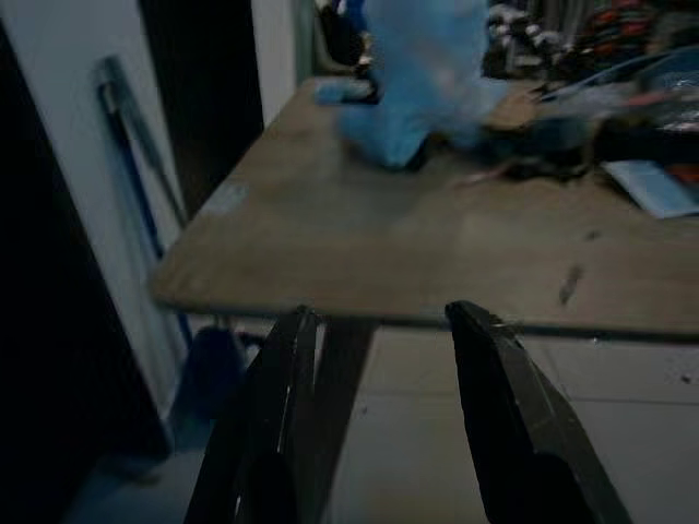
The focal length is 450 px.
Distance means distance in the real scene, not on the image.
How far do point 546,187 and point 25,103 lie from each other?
0.590 meters

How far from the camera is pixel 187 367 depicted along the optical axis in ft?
3.306

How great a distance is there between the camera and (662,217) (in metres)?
0.350

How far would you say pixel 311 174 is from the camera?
1.320ft

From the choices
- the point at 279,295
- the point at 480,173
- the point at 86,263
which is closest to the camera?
the point at 279,295

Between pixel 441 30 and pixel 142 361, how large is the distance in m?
0.737

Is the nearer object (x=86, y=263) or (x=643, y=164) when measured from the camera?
(x=643, y=164)

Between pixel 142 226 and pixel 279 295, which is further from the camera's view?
pixel 142 226

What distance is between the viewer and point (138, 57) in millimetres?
773

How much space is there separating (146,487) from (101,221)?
1.767 feet

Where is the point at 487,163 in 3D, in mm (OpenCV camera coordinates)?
(126, -91, 422)

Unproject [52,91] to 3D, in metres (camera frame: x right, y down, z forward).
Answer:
(-0.385, -0.217, 0.577)

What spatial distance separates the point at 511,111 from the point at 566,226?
164 mm

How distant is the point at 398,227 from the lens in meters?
0.334

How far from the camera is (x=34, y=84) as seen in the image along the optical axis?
1.779 ft

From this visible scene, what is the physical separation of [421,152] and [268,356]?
1.247 feet

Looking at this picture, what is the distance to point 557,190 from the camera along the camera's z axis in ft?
1.263

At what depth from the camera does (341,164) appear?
0.414 meters

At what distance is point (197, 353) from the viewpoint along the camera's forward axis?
1041mm

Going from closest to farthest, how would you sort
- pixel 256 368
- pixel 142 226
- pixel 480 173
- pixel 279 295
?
pixel 256 368, pixel 279 295, pixel 480 173, pixel 142 226

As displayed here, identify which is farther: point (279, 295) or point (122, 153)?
point (122, 153)

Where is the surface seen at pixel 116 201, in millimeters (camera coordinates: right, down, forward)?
(-389, -96, 737)

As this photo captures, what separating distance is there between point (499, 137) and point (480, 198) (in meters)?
0.114
